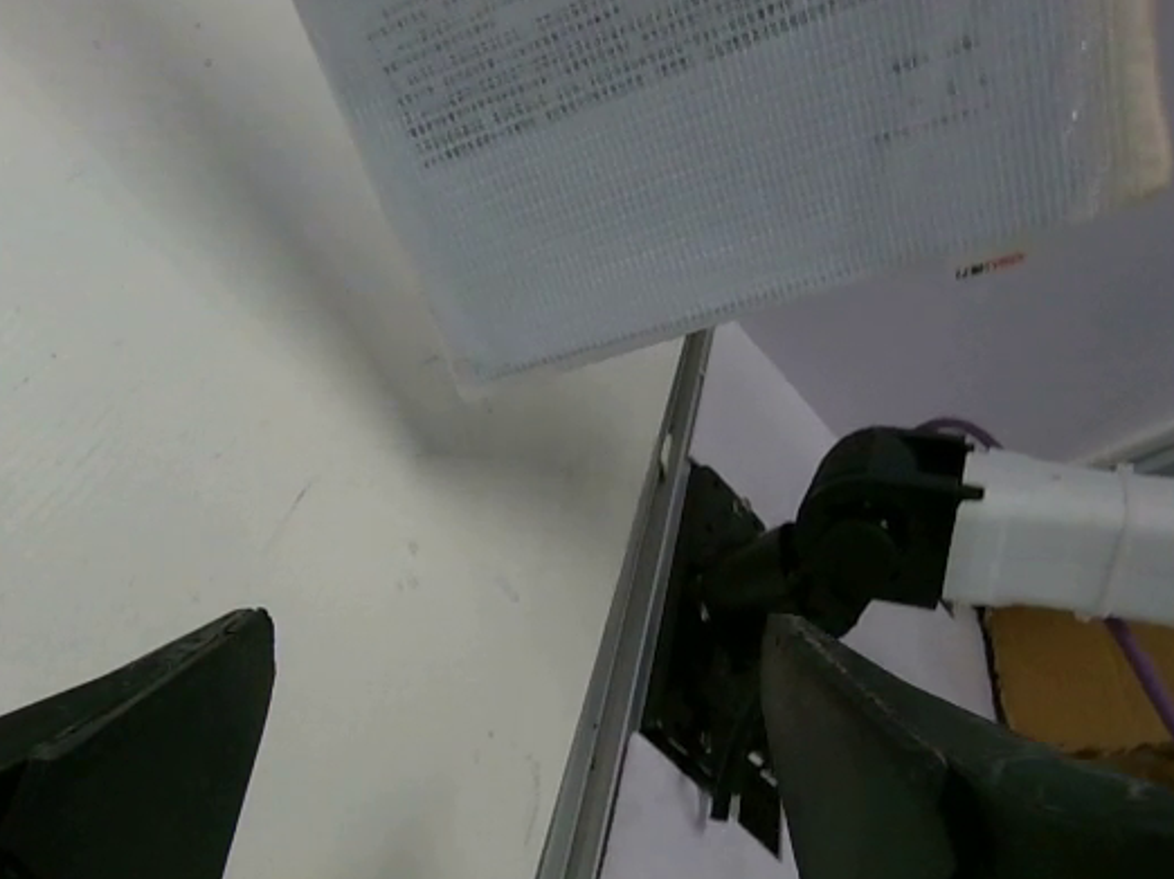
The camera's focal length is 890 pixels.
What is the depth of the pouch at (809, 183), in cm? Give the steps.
Real size ≈ 23.5 cm
Edge pixels: (374, 183), (1166, 183)
Size in the image = 1166 − 374 = 792 px
Depth = focal length × real size ÷ size in the image = 890 × 23.5 ÷ 792 = 26.4 cm
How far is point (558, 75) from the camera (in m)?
0.265
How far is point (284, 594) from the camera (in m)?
0.310
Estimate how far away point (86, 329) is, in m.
0.294
